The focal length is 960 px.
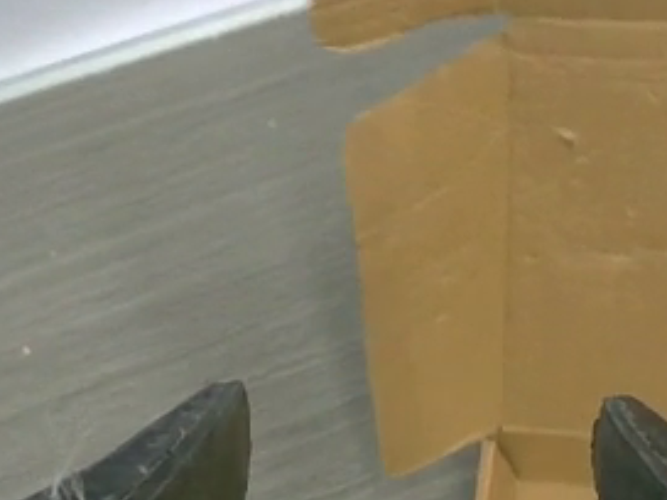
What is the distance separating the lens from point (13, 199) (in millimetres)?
531

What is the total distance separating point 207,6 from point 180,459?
1.602 feet

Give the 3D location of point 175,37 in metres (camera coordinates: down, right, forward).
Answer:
(-0.122, -0.090, 0.568)

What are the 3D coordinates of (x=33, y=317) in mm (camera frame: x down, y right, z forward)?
(34, -150, 497)

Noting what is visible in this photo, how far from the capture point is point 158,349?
0.480 m

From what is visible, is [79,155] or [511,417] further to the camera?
[79,155]

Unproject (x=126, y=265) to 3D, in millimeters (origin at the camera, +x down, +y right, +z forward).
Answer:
(9, -105, 504)

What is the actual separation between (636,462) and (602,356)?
0.241 m

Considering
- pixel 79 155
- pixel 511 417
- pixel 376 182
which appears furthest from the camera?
pixel 79 155

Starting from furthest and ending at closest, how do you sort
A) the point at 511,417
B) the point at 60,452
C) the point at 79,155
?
the point at 79,155 > the point at 60,452 > the point at 511,417

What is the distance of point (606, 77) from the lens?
0.269 meters

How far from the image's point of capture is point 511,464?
0.408 meters

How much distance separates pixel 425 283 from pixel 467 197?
3.2cm

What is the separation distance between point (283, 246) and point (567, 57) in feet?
0.830

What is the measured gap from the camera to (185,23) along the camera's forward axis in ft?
1.870

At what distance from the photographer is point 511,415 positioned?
37.5 cm

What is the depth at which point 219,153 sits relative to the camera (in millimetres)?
528

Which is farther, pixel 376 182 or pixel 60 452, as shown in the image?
pixel 60 452

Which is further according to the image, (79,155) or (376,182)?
(79,155)

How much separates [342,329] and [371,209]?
0.197 meters

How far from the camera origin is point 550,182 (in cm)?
29.8

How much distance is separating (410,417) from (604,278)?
0.085 meters

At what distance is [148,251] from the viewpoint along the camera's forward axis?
1.661 ft
